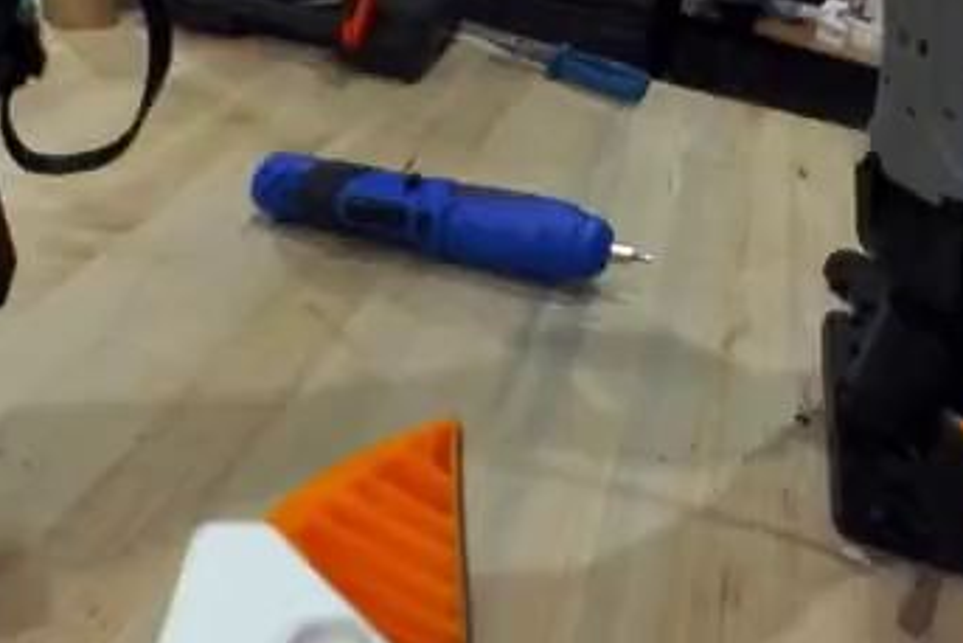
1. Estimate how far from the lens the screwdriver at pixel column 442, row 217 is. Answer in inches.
approx. 22.0 inches
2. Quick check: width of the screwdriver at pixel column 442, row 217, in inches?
approx. 1.8 inches
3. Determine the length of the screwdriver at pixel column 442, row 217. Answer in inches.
approx. 9.0 inches
